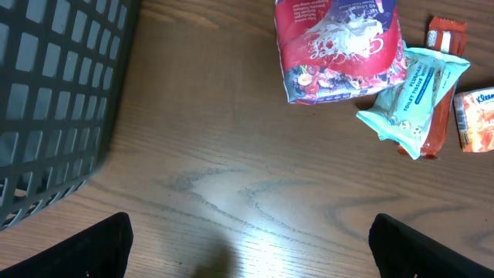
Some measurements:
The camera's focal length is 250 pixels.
Euclidean distance, fingertips → the orange-red packet near <446, 35>? Tell me briefly.
Answer: 35.5 cm.
Euclidean distance, fingertips → the pink-red snack bag near <340, 42>? Tell me briefly.
Answer: 23.9 cm.
Euclidean distance, fingertips → the mint-green packet near <398, 116>? Tell me briefly.
Answer: 26.0 cm.
